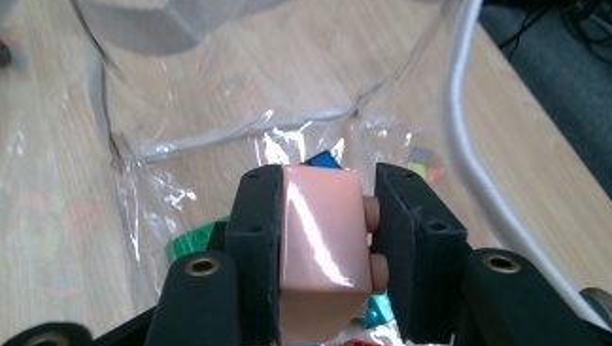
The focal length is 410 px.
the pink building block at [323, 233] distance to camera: 8.8 cm
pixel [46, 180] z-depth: 27.6 cm
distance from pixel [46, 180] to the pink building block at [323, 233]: 26.2 cm
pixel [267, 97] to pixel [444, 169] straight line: 16.2 cm
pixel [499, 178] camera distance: 36.1 cm
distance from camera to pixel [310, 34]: 38.5 cm
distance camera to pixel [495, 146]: 37.6 cm
